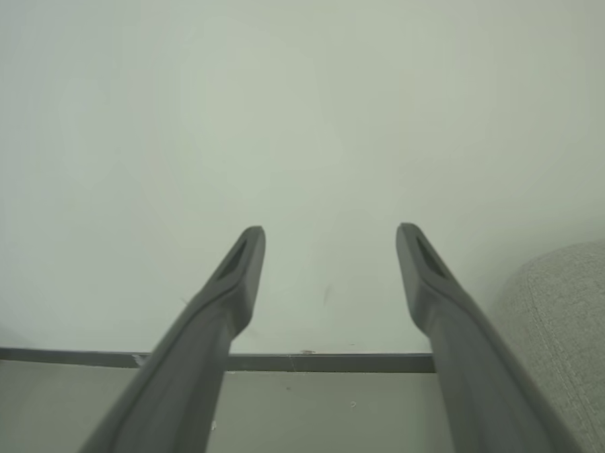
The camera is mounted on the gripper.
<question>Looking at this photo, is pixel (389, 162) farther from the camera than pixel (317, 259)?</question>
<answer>no</answer>
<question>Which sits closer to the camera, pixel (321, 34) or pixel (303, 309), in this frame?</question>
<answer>pixel (321, 34)</answer>
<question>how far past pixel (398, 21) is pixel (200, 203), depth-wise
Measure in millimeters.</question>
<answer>about 169 millimeters</answer>
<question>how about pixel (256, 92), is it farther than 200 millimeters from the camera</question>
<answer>yes</answer>
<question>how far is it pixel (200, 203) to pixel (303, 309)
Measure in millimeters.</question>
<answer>about 238 millimeters</answer>
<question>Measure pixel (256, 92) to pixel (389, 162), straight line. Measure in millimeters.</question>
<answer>about 175 millimeters</answer>
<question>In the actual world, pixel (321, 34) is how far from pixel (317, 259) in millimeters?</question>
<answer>about 290 millimeters</answer>
